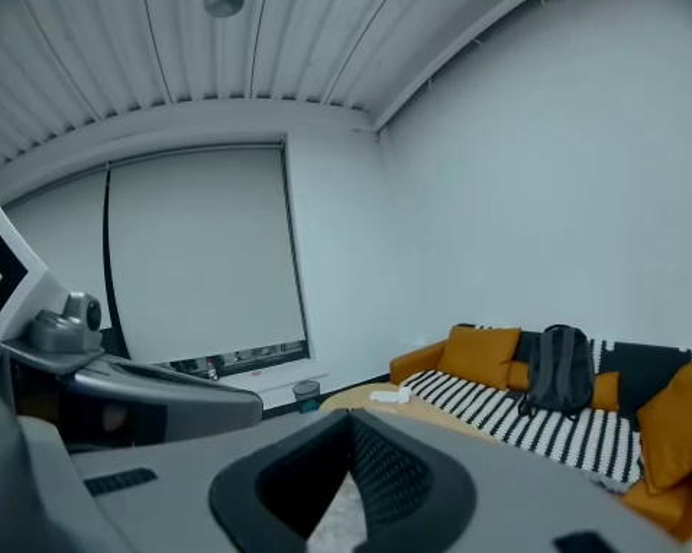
1. How much distance separates the camera from point (375, 364)?
6.7ft.
2. I'd like the distance from the camera to point (462, 361).
4.1ft.
3. If I drew a straight line from point (375, 364) to point (462, 361), how long would it be?
3.2ft.
4. What's the depth of point (275, 112) in this frame?
6.3ft.
